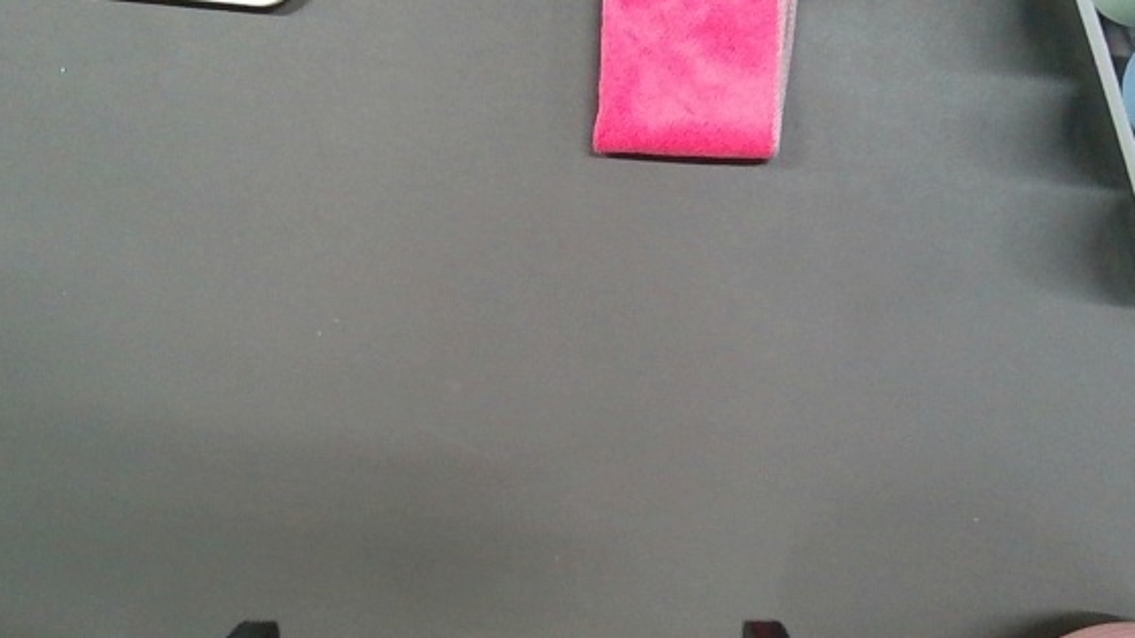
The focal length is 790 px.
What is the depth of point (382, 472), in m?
0.60
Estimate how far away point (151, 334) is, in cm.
61.2
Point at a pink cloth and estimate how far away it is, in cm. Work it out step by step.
Location: (693, 33)
Edge pixels: (601, 55), (788, 64)
Size in the image = √((788 - 601)² + (64 - 55)²) = 187 px
Real size ≈ 11.9 cm
Depth = focal length · real size / size in the image = 790 · 11.9 / 187 = 50.3 cm
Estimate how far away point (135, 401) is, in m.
0.62
